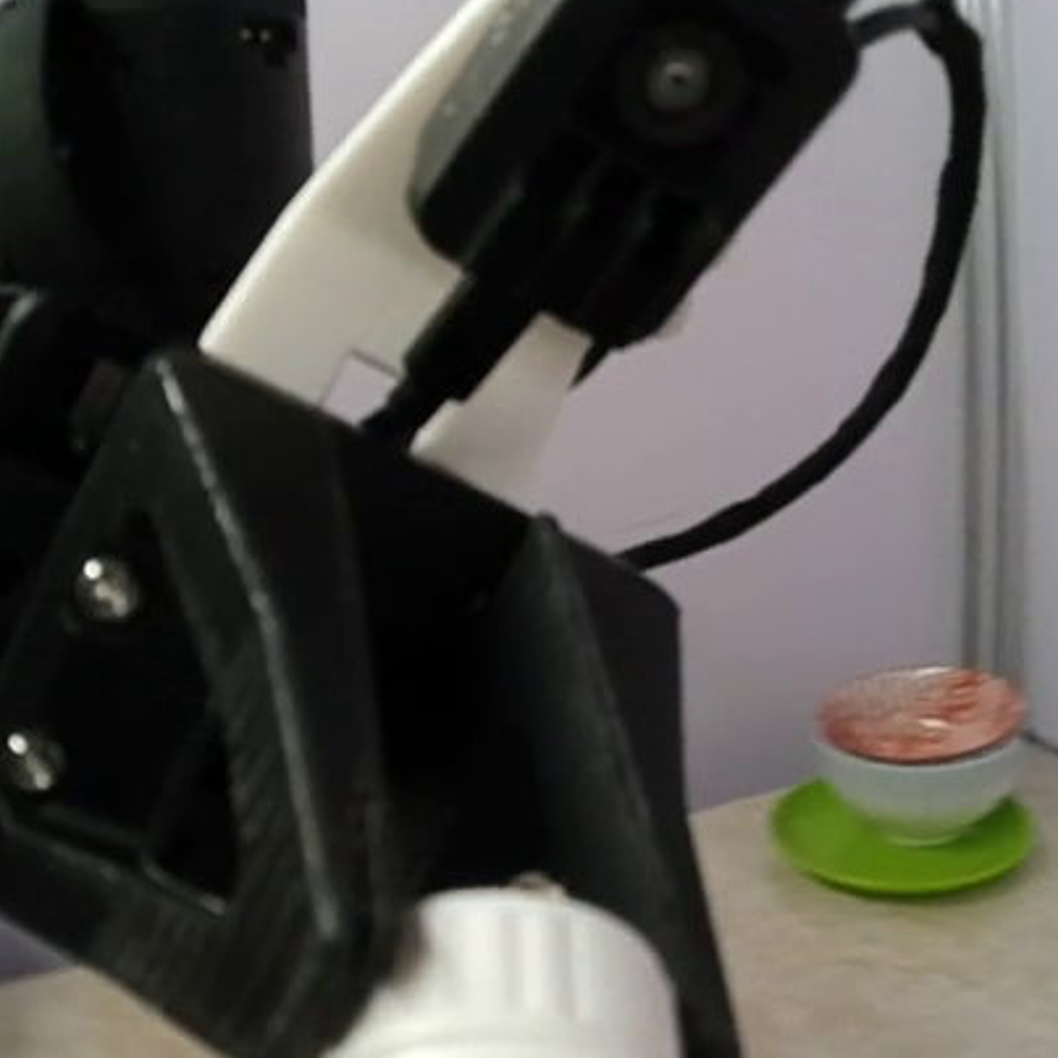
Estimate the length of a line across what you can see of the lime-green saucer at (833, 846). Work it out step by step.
True span: about 14.4 cm
Edge pixels: (776, 831), (1027, 857)
Span in the image = sqrt((1027 - 776)^2 + (857 - 831)^2) = 252 px
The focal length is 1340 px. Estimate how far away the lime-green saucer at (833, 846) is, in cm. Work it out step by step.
Distance = focal length * true span / span in the image = 1340 * 14.4 / 252 = 76.6 cm
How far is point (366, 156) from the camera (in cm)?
16.5
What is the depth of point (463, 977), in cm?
8.8
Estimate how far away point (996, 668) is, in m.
0.93
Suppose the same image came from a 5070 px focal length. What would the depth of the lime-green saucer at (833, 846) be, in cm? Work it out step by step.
Distance = focal length * true span / span in the image = 5070 * 14.4 / 252 = 289.7 cm
